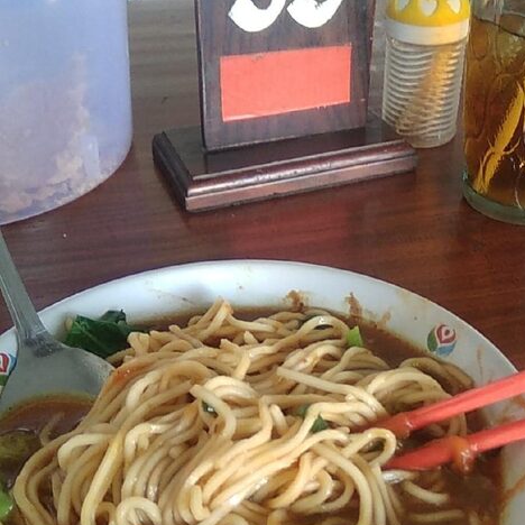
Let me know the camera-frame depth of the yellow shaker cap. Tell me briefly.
0.620 m.
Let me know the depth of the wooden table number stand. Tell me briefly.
0.599 m.
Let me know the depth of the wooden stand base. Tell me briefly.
0.617 m.
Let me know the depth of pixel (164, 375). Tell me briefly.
0.488 m.
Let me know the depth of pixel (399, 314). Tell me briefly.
0.523 m.
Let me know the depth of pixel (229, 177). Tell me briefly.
0.609 m.
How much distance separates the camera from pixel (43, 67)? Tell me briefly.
It's 0.567 m away.
